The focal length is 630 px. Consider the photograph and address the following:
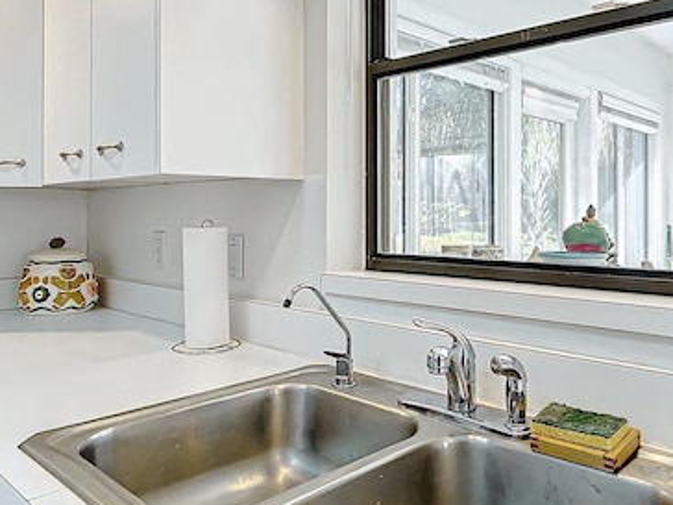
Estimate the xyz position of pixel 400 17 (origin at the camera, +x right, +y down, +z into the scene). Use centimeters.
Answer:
(17, -62, 160)

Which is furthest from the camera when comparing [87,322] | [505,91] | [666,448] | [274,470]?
[87,322]

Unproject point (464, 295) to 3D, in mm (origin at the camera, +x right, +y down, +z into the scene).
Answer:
(257, 83, 1229)

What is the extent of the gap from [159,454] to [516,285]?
2.40ft

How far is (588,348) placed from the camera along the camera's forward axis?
1.04 meters

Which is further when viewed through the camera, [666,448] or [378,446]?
[378,446]

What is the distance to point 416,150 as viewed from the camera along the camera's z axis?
1681mm

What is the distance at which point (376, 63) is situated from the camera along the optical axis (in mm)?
1582

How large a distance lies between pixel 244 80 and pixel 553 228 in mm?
809

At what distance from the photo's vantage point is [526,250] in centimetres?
141

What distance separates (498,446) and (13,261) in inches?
80.7

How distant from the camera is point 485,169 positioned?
1.68 m

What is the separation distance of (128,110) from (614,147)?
1.12 m

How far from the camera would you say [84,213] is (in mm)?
2616

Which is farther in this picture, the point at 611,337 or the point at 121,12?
the point at 121,12

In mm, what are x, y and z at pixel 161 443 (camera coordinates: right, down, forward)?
(-306, 340, 1228)

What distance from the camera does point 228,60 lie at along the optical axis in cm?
149

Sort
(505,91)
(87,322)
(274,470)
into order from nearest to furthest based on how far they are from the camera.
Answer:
(274,470) → (505,91) → (87,322)

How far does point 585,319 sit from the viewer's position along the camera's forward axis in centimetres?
103

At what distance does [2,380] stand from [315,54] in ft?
3.31

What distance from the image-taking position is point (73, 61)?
1789 mm

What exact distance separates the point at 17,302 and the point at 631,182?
2148 millimetres

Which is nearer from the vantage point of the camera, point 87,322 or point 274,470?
point 274,470
